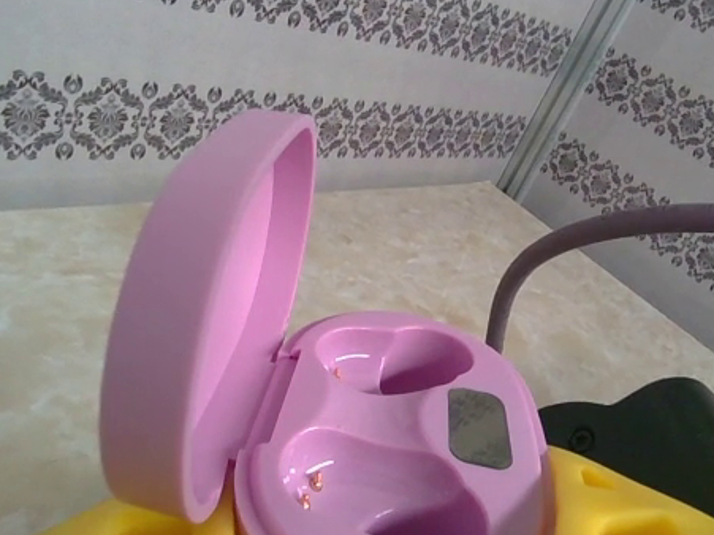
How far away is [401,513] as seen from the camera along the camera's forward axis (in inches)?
3.04

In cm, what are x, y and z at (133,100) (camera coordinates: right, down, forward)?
(-17.9, -13.4, 50.8)

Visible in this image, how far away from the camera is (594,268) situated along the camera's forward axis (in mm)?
809

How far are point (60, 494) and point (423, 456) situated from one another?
30.0 centimetres

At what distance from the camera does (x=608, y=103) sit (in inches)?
33.86

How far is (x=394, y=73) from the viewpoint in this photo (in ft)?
2.226

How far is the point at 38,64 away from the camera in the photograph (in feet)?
1.462

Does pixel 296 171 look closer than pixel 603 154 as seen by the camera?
Yes

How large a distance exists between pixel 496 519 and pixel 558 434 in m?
0.078

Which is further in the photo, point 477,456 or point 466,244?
point 466,244

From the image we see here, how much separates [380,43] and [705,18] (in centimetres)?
44.0

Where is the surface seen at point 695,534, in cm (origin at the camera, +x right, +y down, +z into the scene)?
(3.7, 2.9, 6.6)

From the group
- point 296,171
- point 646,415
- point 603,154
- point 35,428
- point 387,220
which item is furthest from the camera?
point 603,154

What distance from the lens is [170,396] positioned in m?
0.060

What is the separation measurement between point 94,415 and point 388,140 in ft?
1.593

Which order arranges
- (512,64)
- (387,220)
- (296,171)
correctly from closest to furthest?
(296,171) → (387,220) → (512,64)

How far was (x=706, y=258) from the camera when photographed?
792 mm

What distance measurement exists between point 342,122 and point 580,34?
409 millimetres

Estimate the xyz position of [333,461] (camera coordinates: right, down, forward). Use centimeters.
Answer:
(-0.3, 2.5, 8.0)

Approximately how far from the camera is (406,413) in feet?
0.280

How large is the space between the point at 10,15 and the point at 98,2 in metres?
0.058

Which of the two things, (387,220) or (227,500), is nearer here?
(227,500)

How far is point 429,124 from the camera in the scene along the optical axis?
773 millimetres
